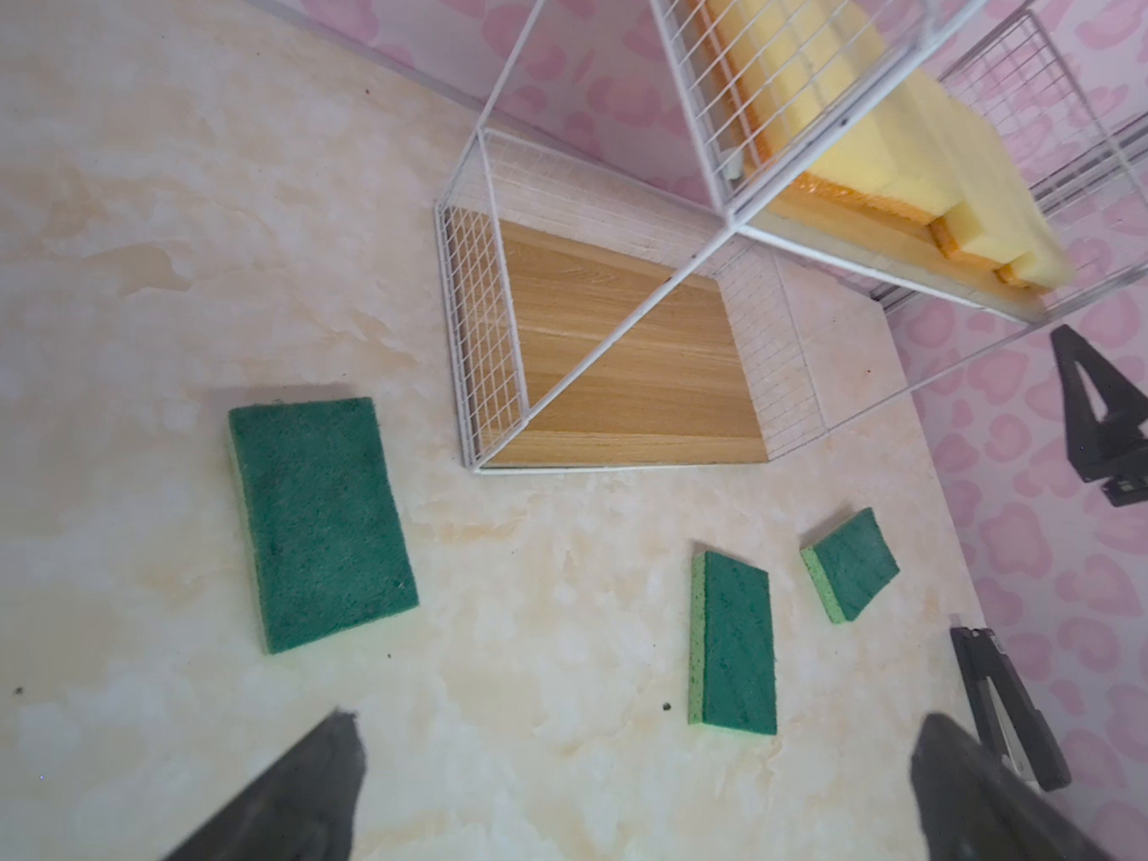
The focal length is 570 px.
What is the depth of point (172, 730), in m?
0.245
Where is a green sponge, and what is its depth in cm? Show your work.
Position in the image: (326, 535)
Opposite edges: (305, 402), (343, 628)
Span in pixels = √((343 − 305)² + (628 − 402)²) = 229 px
Real span ≈ 11.1 cm
Depth = focal length × real span / span in pixels = 570 × 11.1 / 229 = 27.6 cm
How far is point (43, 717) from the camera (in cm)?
22.5
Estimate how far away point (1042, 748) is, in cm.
57.1
